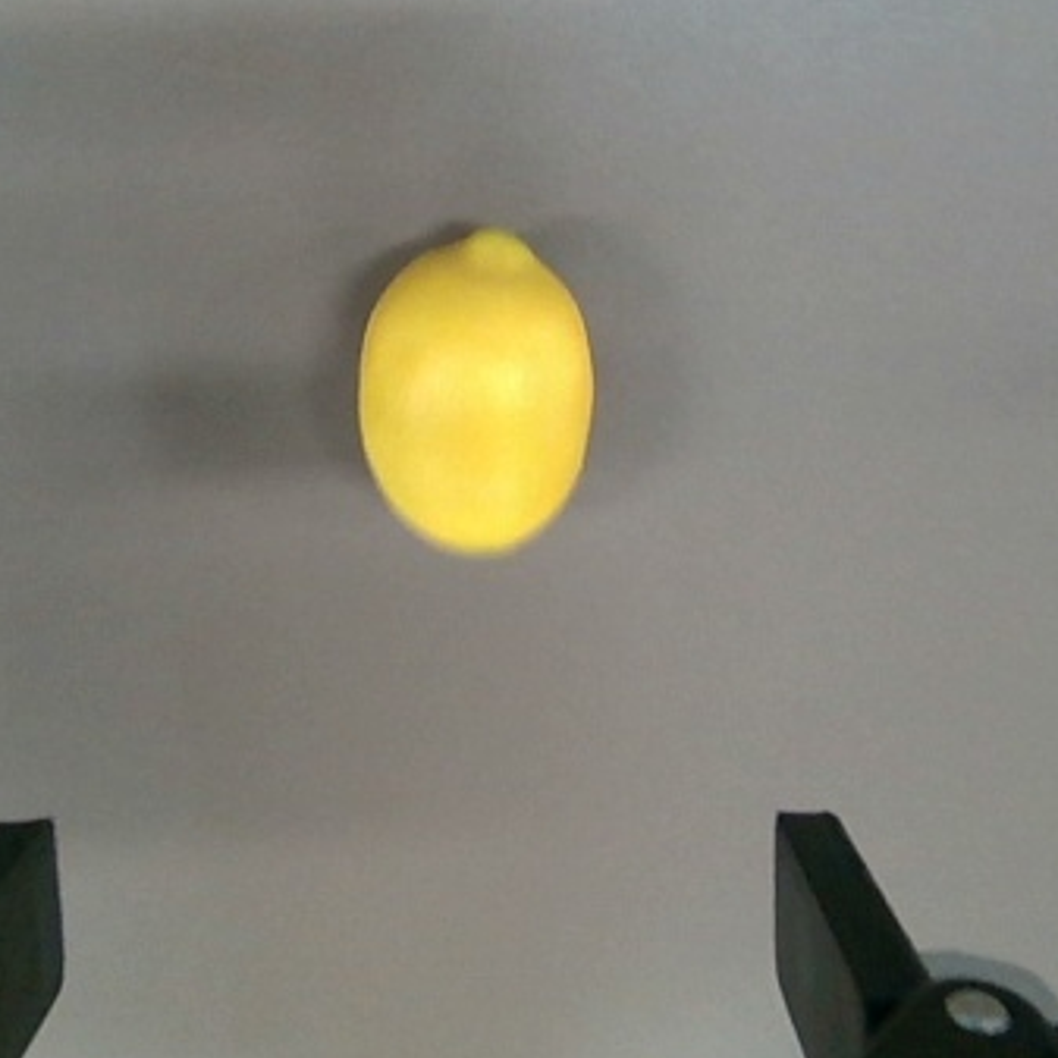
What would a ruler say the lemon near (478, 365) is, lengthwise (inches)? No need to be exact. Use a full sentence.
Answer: The estimated length of the lemon near (478, 365) is 3 inches.
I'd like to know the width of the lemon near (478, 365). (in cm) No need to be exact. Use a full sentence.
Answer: The width of the lemon near (478, 365) is 6 centimeters.
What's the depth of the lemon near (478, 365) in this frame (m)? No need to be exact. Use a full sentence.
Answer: The camera is separated from the lemon near (478, 365) by 0.31 meters.
